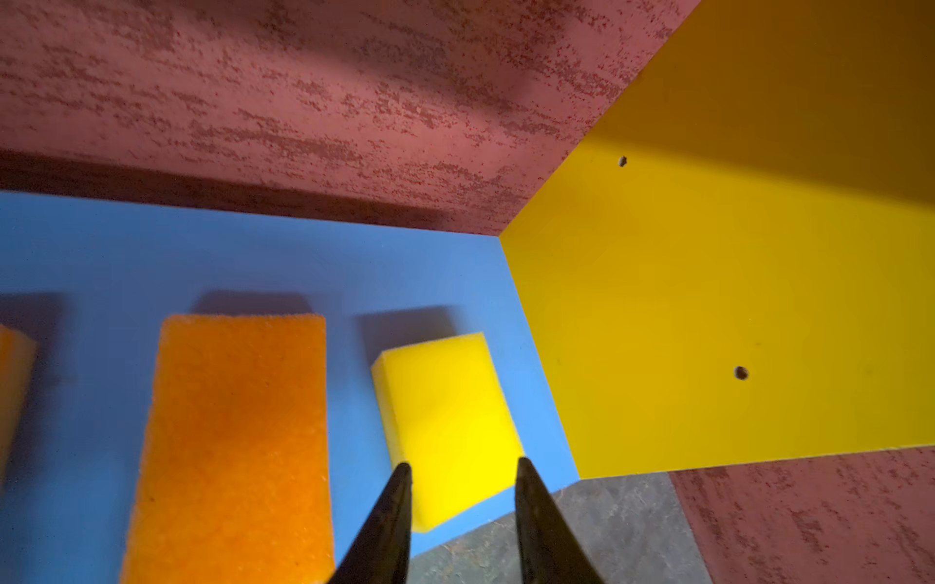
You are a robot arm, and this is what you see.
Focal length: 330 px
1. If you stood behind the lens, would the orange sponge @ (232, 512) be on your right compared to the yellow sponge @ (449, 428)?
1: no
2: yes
1
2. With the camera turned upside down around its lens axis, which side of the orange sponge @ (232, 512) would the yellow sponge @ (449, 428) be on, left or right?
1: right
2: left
2
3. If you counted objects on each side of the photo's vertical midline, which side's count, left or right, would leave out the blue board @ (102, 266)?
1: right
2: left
1
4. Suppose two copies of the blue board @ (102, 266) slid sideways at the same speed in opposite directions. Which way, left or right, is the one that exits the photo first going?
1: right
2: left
2
